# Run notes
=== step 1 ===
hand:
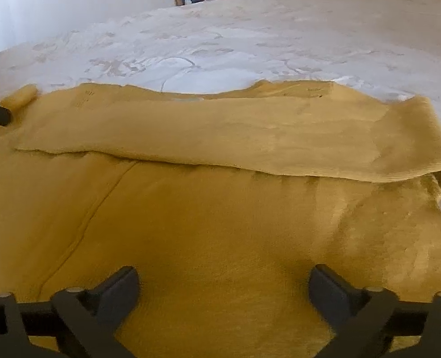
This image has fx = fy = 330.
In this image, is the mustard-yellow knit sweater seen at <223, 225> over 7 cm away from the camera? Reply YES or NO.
YES

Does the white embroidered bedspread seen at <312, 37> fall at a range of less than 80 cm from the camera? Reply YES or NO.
YES

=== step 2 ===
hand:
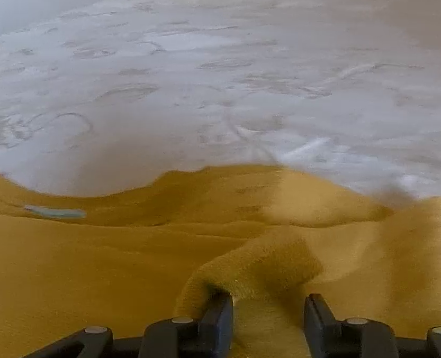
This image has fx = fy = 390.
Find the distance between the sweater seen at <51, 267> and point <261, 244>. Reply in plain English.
distance from the sweater seen at <51, 267> to point <261, 244> is roughly 10.8 cm

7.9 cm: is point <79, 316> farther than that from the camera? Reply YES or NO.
YES

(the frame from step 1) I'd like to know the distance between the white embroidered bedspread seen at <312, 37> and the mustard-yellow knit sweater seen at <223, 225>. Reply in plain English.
The 3D distance between the white embroidered bedspread seen at <312, 37> and the mustard-yellow knit sweater seen at <223, 225> comes to 45.5 cm.

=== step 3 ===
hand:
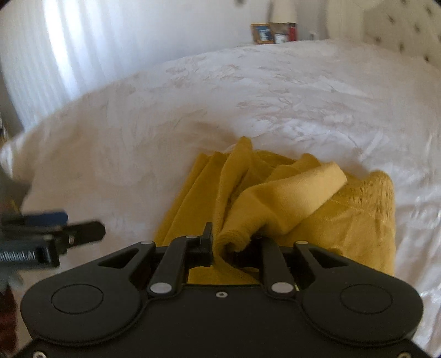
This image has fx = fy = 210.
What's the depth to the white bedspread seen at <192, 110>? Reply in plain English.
The z-distance from the camera to the white bedspread seen at <192, 110> is 33.1 cm.

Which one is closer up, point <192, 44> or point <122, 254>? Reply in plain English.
Of the two, point <192, 44> and point <122, 254>, the one nearest the camera is point <122, 254>.

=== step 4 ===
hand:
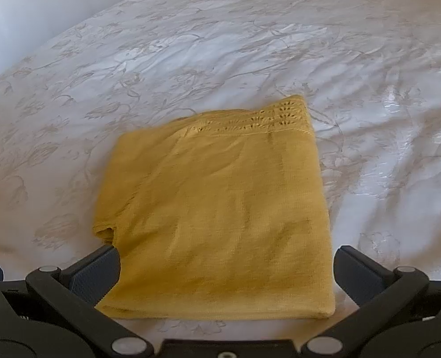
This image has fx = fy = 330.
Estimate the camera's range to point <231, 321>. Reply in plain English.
Point <231, 321> sits 19.2 cm from the camera.

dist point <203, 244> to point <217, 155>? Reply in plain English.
A string stretched from point <203, 244> to point <217, 155> would measure 8.6 cm.

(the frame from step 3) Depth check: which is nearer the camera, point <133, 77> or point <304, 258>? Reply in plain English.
The nearer to the camera, of point <133, 77> and point <304, 258>, is point <304, 258>.

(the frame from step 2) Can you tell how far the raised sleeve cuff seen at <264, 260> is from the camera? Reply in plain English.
From where the picture was taken, the raised sleeve cuff seen at <264, 260> is about 13.0 cm away.

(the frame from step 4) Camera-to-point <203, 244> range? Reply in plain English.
The camera sees point <203, 244> at a depth of 21.2 cm.

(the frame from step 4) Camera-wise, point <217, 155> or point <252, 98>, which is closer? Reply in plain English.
Of point <217, 155> and point <252, 98>, the lower depth value goes to point <217, 155>.

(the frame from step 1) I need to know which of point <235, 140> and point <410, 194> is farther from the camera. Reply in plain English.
Comparing how far point <235, 140> and point <410, 194> are from the camera, the farther is point <235, 140>.

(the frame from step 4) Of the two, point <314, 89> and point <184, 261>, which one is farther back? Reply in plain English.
Seen from the camera, of point <314, 89> and point <184, 261> the further one is point <314, 89>.

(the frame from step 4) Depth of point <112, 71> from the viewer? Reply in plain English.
Point <112, 71> appears at a camera distance of 57.6 cm.

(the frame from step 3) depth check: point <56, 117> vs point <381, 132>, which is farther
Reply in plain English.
Between point <56, 117> and point <381, 132>, the object deeper in the scene is point <56, 117>.

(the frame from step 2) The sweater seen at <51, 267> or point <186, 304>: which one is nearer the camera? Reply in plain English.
Weighing the sweater seen at <51, 267> against point <186, 304> for camera distance, the nearer is point <186, 304>.

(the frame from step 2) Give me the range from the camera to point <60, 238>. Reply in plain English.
From the lens, point <60, 238> is about 19.3 cm away.

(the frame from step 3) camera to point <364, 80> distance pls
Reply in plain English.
The depth of point <364, 80> is 40.7 cm.

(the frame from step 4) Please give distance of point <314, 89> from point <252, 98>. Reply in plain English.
The straight-line distance between point <314, 89> and point <252, 98> is 7.4 cm.

